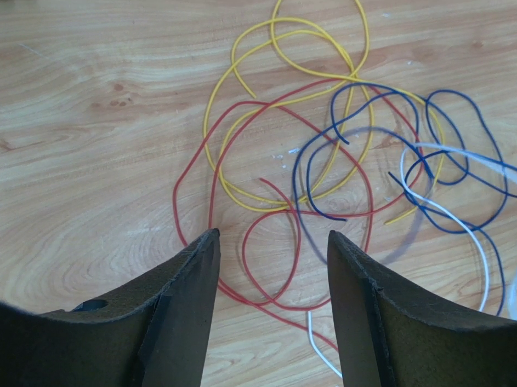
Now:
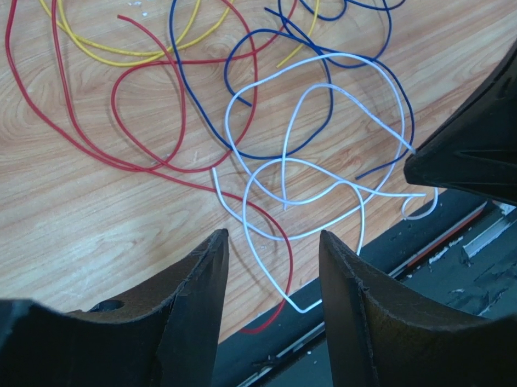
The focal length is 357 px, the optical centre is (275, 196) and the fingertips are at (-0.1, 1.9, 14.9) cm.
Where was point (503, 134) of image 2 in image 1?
out of view
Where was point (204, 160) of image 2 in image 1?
[305, 301]
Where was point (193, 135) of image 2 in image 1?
[301, 278]
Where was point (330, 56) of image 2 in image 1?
[438, 221]
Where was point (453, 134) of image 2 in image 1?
out of view
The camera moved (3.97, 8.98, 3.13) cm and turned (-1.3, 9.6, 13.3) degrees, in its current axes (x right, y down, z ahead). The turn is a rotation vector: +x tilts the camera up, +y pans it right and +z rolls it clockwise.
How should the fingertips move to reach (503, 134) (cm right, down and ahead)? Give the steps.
In image 1: out of view, so can't triangulate
Estimated depth ≈ 15.3 cm
Right of the camera = (x − centre x) × depth ÷ focal length = (503 − 275) × 15.3 ÷ 357 = 9.8 cm
Down from the camera = (y − centre y) × depth ÷ focal length = (134 − 196) × 15.3 ÷ 357 = -2.7 cm
Offset = (right, down, depth) − fingertips = (9.8, -2.7, 15.3) − (-0.1, 1.9, 14.9) = (9.9, -4.6, 0.4) cm
Is that point where the fingertips would close? no
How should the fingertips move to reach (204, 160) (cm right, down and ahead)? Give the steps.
In image 1: (305, 301)
Lens distortion: small
Without the rotation = (305, 301) rotated by (1.3, -9.6, -13.3) degrees = (268, 289)
Disparity in y = 289 − 160 = 129 px
Pixels from centre = 289 − 196 = 93 px
Depth = (focal length × move down − pixels from centre × move ahead) ÷ disparity = (357 × 8.98 − 93 × 3.13) ÷ 129 = (3205.86 − 291.09) ÷ 129 = 2914.77 ÷ 129 = 22.6 cm
Right of the camera = (x − centre x) × depth ÷ focal length = (204 − 275) × 22.6 ÷ 357 = -4.5 cm
Down from the camera = (y − centre y) × depth ÷ focal length = (160 − 196) × 22.6 ÷ 357 = -2.3 cm
Offset = (right, down, depth) − fingertips = (-4.5, -2.3, 22.6) − (-0.1, 1.9, 14.9) = (-4.4, -4.2, 7.7) cm
Is that point where the fingertips would close? no
